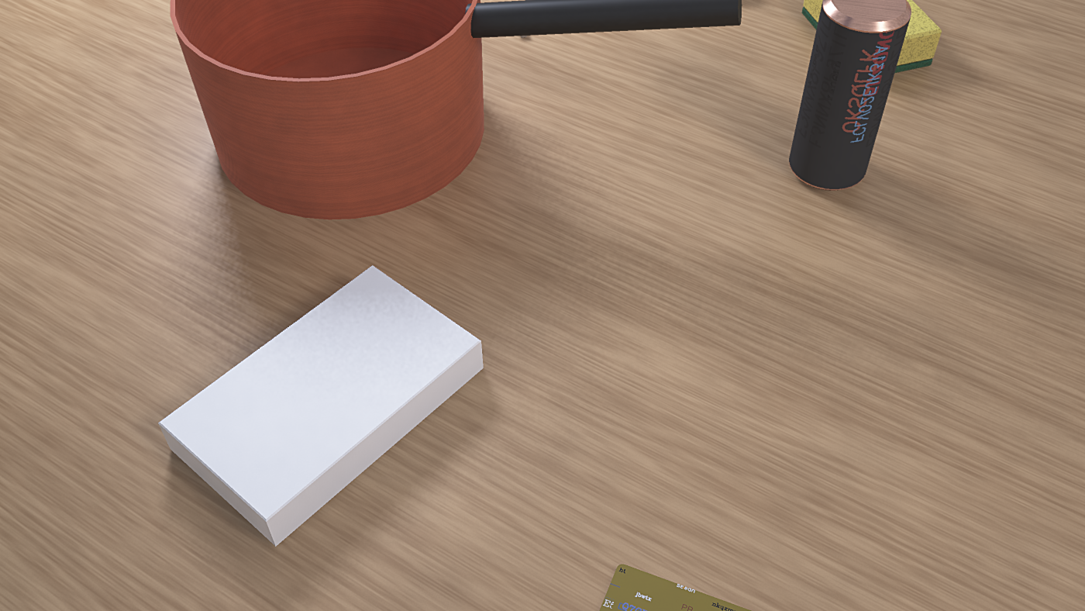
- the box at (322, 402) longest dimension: 15.8 centimetres
